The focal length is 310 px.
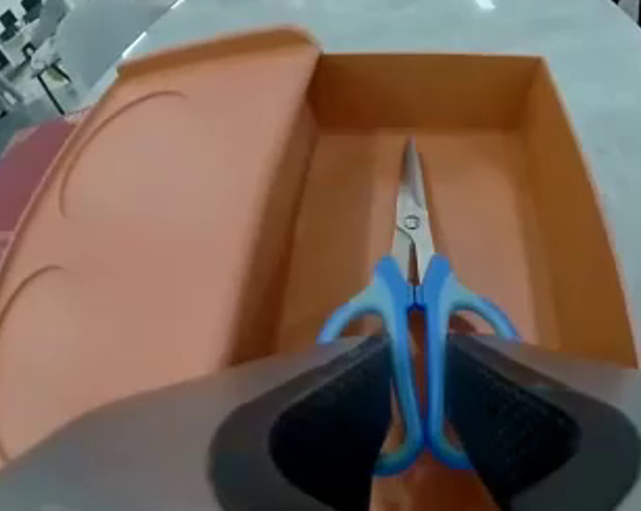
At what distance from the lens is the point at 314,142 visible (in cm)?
19.3

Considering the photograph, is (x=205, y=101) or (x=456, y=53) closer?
(x=456, y=53)

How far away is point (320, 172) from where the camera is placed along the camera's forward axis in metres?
0.19

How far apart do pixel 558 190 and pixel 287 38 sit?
159mm

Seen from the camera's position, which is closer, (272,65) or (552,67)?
(272,65)

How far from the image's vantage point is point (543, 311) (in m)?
0.12

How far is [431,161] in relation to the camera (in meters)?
0.17

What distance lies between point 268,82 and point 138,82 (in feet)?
0.33

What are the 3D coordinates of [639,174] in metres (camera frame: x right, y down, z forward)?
(0.190, -0.041, 0.123)

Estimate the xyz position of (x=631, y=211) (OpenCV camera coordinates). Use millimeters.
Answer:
(170, -16, 120)

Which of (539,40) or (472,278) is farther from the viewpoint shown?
(539,40)

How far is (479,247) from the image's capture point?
14.5 cm

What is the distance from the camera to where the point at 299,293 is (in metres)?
0.16

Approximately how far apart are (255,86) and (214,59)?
0.04 metres

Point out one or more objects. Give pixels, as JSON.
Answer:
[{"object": "scissors", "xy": [410, 276]}, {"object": "open orange container", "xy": [577, 217]}]

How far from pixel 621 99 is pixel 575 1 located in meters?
0.19

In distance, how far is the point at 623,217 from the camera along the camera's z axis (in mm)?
121

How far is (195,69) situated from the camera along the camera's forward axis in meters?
0.17
